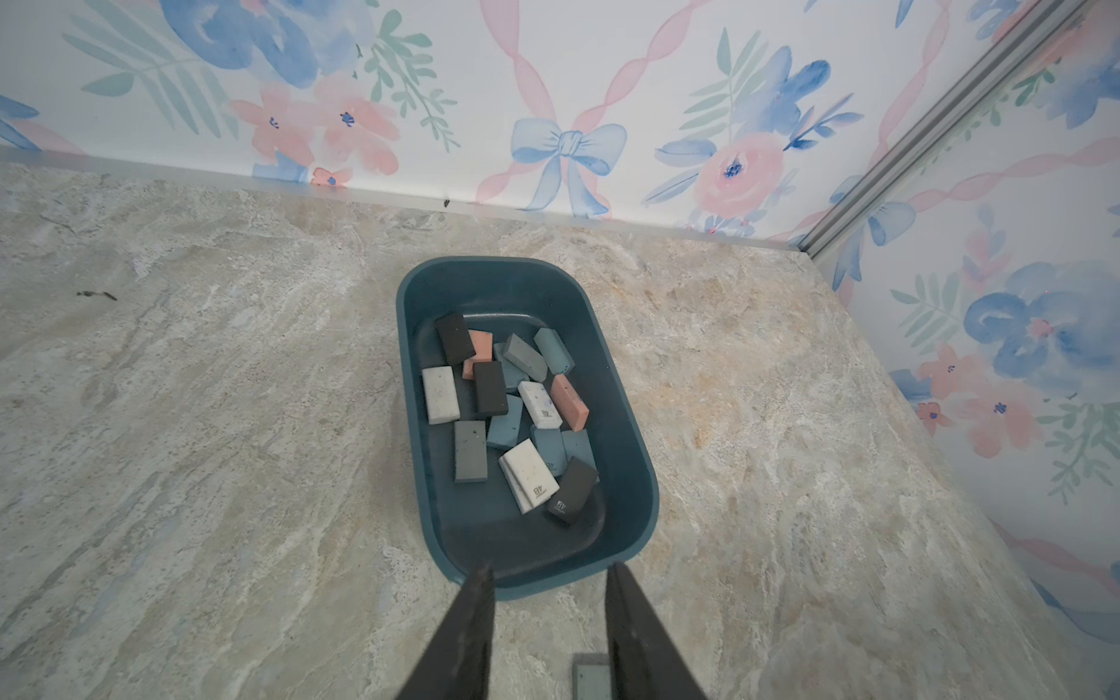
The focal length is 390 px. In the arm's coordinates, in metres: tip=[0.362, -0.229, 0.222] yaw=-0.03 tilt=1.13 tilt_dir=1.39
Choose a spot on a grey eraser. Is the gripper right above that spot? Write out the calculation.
Grey eraser: at (468, 429)
Going straight down, the gripper lands at: (454, 632)
Offset right in the picture ≈ -0.009 m (as if seen from straight overhead; perspective puts the point's pixel right of the landing spot)
Offset up in the picture ≈ 0.126 m
Picture right, in the arm's axes = (cos(yaw), sin(yaw)) = (cos(-0.03), sin(-0.03)) = (1.000, -0.030)
Picture up, in the arm's axes = (-sin(yaw), cos(yaw)) = (0.030, 1.000)
Move = offset right × picture right + offset up × picture up = -0.009 × (1.000, -0.030) + 0.126 × (0.030, 1.000) = (-0.005, 0.126) m
Goal = tip + move = (0.362, -0.229) + (-0.005, 0.126) = (0.357, -0.103) m
Length of the move = √((-0.005)² + 0.126²) = 0.126 m
Lined up (within 0.02 m)? 0.126 ≥ 0.02, so no
